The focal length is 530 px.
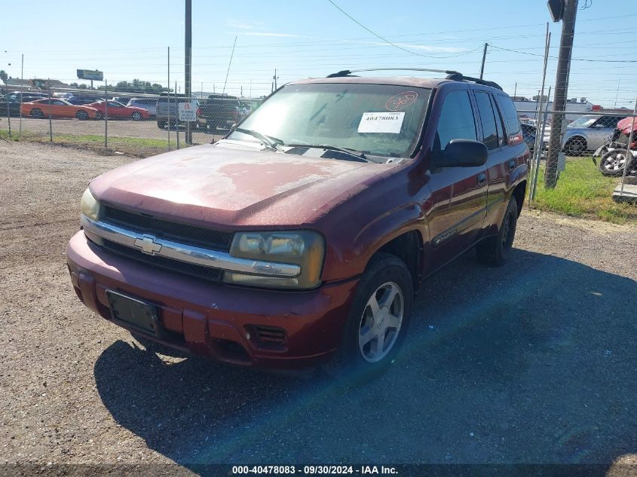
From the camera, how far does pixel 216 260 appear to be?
2590mm

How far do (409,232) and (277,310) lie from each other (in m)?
1.23

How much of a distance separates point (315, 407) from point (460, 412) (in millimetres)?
809

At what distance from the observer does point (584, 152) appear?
57.4 ft

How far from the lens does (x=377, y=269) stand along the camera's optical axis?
9.62ft

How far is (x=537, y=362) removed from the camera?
11.8 ft

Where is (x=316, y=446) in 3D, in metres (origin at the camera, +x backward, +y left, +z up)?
(-2.63, 0.01, -1.04)

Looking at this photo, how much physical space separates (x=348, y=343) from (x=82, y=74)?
6548cm

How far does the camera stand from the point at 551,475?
8.16 ft

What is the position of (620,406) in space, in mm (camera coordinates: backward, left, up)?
(-3098, -1764, -983)

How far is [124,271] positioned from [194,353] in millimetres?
594

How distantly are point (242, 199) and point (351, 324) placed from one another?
2.85ft

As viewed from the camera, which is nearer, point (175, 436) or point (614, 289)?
point (175, 436)

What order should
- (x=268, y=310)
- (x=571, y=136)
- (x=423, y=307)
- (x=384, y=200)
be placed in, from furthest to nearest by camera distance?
(x=571, y=136) → (x=423, y=307) → (x=384, y=200) → (x=268, y=310)

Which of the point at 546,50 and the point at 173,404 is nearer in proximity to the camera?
the point at 173,404

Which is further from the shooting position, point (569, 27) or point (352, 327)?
point (569, 27)

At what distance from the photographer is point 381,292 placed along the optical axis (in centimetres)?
319

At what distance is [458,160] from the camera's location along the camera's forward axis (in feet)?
11.6

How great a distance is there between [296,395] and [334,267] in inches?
36.2

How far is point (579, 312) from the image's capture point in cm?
453

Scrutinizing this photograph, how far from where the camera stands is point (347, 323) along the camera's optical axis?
277 cm

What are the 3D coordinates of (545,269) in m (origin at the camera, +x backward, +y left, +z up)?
(-5.70, -2.44, -0.33)

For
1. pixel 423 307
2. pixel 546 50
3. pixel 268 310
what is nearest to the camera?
pixel 268 310
